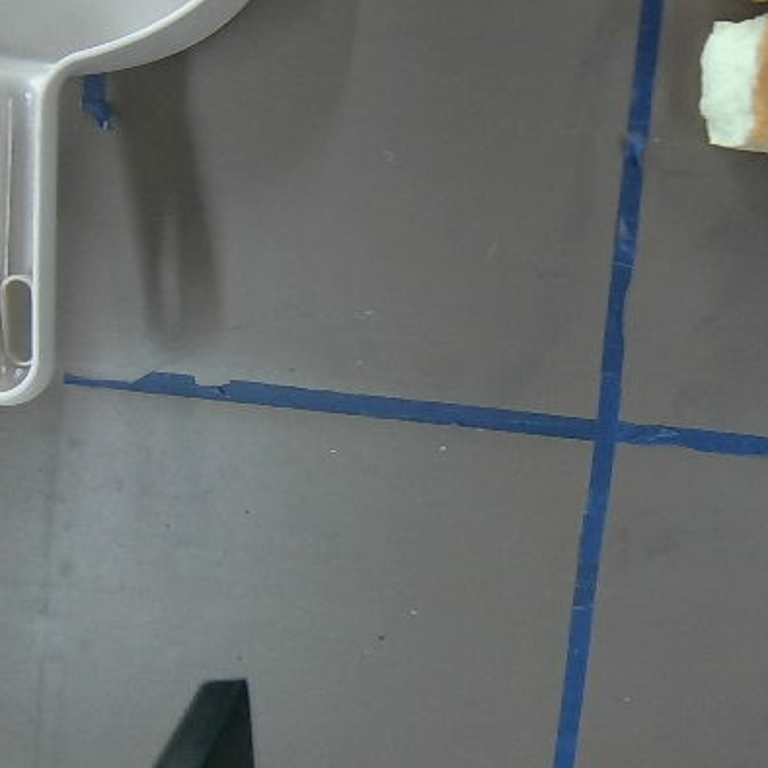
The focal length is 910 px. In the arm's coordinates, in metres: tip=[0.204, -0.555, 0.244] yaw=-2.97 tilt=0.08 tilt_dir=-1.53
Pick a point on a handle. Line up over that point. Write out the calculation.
Handle: pixel (12, 143)
Where the gripper would land: (475, 472)
Error right in the picture: about -0.172 m
Error up in the picture: about 0.139 m
Picture right, in the arm's axes = (cos(yaw), sin(yaw)) = (cos(-2.97), sin(-2.97)) = (-0.985, -0.171)
Picture up, in the arm's axes = (-sin(yaw), cos(yaw)) = (0.171, -0.985)
Move = error right * picture right + error up * picture up = -0.172 * (-0.985, -0.171) + 0.139 * (0.171, -0.985) = (0.193, -0.108) m
Goal = tip + move = (0.204, -0.555) + (0.193, -0.108) = (0.397, -0.663) m
Length of the move = sqrt(0.193^2 + (-0.108)^2) = 0.221 m
Already lined up (within 0.02 m)? 0.221 >= 0.02, so no
